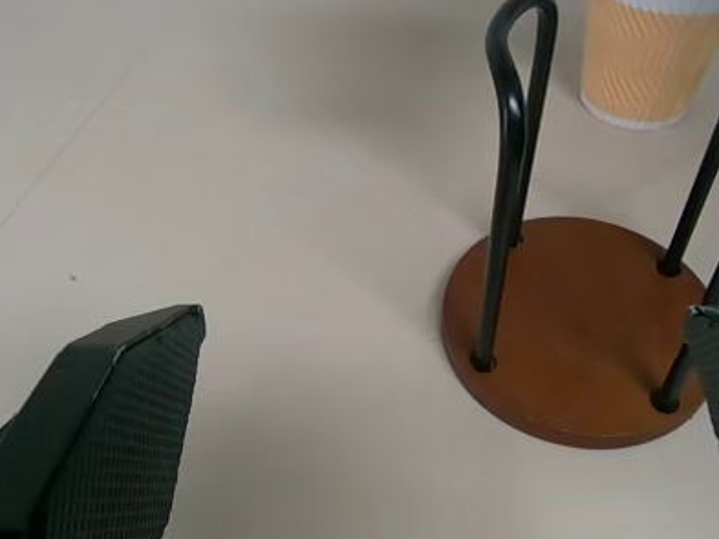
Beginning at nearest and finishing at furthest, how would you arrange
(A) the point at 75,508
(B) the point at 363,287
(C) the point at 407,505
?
(A) the point at 75,508 < (C) the point at 407,505 < (B) the point at 363,287

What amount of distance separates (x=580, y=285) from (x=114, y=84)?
10.84 inches

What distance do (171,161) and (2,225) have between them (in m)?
0.08

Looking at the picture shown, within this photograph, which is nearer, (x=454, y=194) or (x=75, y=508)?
(x=75, y=508)

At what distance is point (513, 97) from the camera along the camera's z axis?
18.1 cm

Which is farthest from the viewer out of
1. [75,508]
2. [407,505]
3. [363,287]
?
[363,287]

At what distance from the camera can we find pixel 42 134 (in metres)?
0.38

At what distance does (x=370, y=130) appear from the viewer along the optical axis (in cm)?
36.4

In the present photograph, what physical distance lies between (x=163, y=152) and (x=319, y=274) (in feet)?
0.38

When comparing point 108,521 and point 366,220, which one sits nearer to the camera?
point 108,521

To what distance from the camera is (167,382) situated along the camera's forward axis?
3.55 inches

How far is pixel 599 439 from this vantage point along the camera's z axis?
24.1 centimetres

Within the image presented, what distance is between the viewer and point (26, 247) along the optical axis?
32.4cm

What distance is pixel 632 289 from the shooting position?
0.920 feet

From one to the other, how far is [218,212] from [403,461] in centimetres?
14.7

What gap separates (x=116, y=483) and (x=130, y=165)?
1.007 feet

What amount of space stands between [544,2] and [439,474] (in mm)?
156

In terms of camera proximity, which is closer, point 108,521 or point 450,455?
point 108,521

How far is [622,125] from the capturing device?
1.178ft

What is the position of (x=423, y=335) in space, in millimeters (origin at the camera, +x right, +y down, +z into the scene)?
(25, 26, 282)

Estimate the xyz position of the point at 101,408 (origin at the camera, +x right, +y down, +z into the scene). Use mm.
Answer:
(-25, 14, 70)

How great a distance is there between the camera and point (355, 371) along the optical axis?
273 millimetres

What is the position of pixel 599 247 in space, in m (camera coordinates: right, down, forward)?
(0.099, -0.009, 0.296)
